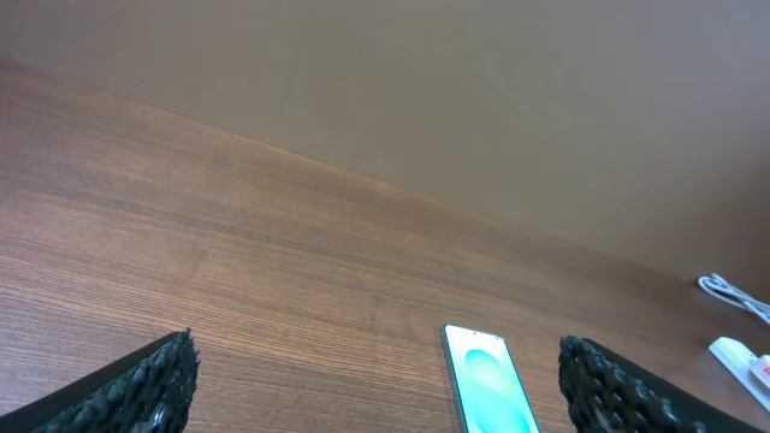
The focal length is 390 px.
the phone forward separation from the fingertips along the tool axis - 15.2 cm
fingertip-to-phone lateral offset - 9.1 cm right
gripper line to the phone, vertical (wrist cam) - 21.0 cm down
